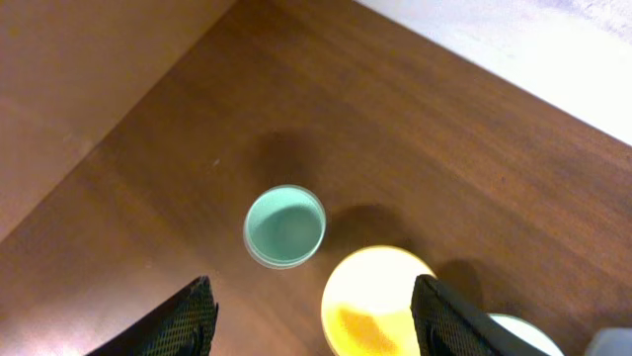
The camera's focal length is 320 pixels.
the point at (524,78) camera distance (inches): 15.7
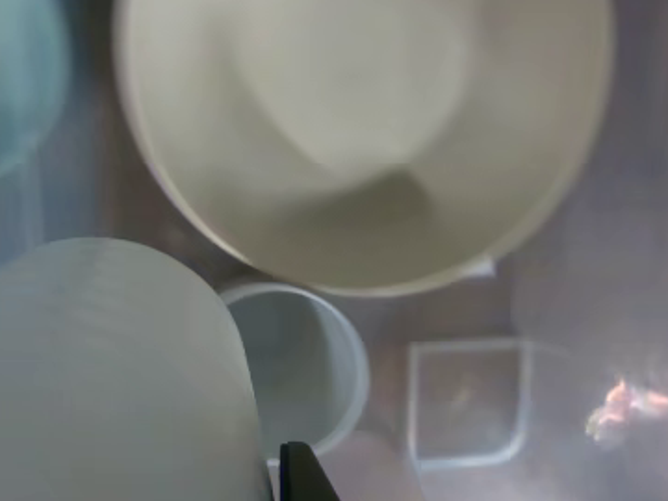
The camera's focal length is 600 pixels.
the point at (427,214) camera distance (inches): 11.6
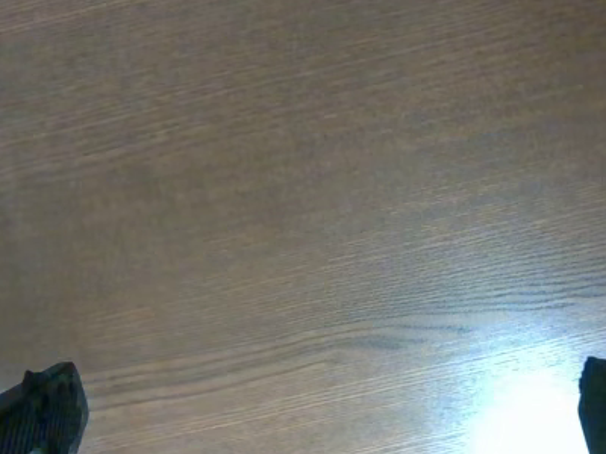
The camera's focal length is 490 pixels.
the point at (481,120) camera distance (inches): 13.0
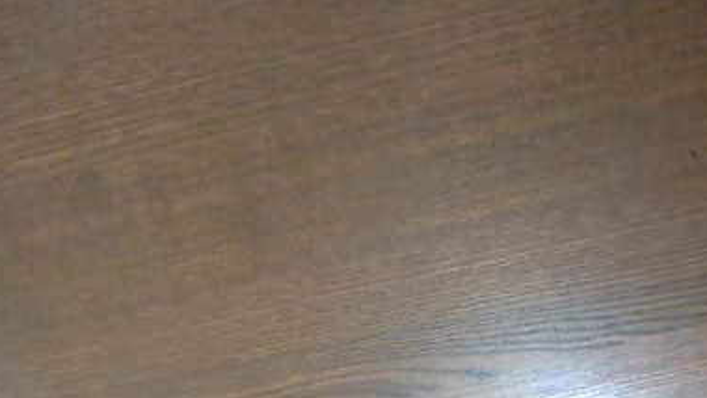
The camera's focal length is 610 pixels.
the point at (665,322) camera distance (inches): 14.0
